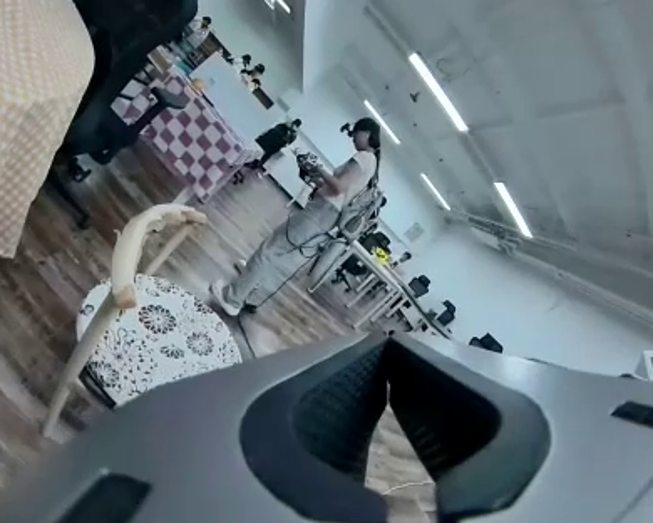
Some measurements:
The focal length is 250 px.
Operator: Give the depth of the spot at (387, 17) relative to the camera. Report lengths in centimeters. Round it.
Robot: 293
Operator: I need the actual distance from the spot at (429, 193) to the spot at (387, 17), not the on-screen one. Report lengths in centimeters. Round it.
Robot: 395
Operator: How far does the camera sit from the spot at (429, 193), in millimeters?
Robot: 5584
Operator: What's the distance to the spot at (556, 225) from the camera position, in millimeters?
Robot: 3423
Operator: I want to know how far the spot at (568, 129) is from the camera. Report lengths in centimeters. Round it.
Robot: 199
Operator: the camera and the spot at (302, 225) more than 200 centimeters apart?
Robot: No.
